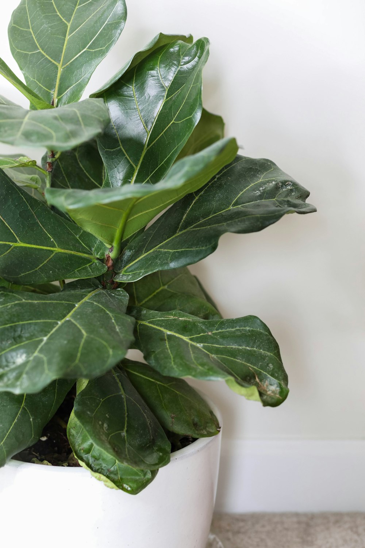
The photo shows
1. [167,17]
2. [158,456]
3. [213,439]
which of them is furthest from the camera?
[167,17]

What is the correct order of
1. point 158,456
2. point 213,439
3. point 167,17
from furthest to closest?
point 167,17 > point 213,439 > point 158,456

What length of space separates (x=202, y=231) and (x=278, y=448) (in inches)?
28.3

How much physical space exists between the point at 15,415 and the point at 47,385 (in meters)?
0.06

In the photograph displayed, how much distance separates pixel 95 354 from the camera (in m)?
0.46

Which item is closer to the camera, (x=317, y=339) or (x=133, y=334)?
(x=133, y=334)

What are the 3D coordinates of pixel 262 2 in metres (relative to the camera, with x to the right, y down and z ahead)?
(0.17, -0.58, 0.93)

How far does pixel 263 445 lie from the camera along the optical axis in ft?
3.62

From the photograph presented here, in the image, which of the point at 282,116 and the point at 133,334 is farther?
the point at 282,116

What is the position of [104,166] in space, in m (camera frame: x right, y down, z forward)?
(-0.14, -0.20, 0.79)

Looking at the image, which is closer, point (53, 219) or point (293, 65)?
point (53, 219)

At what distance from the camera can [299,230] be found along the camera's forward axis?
103cm

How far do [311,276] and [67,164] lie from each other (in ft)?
2.00

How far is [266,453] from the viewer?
3.60 ft

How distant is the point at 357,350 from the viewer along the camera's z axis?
3.47 feet

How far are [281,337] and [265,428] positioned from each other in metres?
0.25

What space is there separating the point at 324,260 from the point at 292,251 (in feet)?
0.25

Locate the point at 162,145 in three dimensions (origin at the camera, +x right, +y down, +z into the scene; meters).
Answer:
(-0.03, -0.20, 0.68)

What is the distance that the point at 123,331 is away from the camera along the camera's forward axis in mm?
527

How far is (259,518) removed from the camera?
1103 millimetres

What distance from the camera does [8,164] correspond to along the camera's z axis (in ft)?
2.24

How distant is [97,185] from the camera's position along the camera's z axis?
0.83 metres

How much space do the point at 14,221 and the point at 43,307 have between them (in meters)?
0.16
